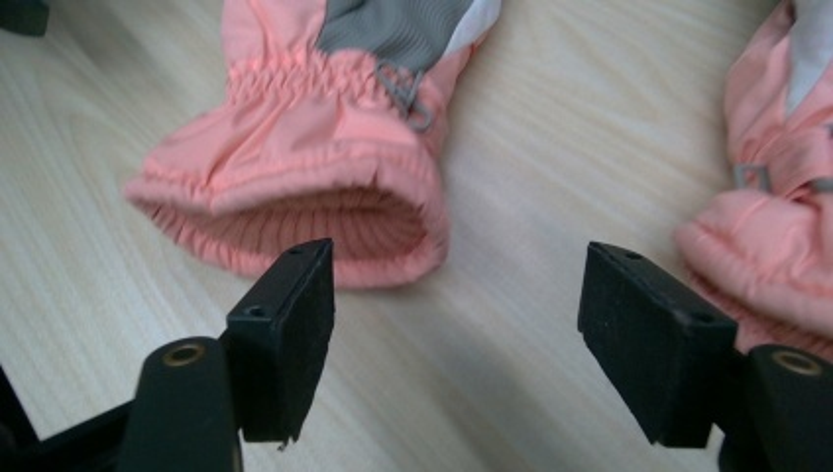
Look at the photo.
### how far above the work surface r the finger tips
The tips are 3.9 cm up.

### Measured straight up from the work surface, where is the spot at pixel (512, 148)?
It's 0.0 cm up.

